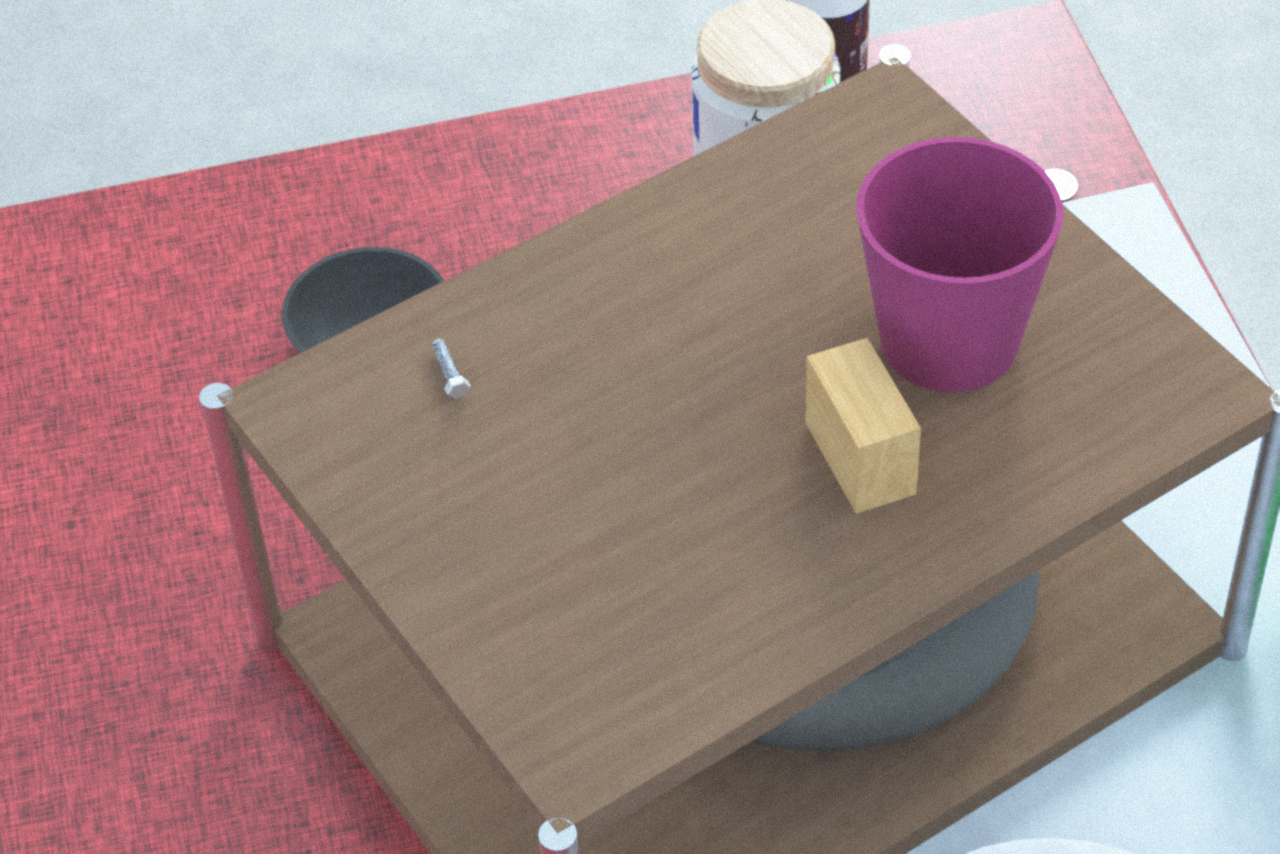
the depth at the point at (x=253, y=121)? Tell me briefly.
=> The depth is 2.66 m.
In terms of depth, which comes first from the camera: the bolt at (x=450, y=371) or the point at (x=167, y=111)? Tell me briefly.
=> The bolt at (x=450, y=371) is closer to the camera.
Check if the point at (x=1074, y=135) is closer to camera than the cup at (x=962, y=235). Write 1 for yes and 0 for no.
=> 0
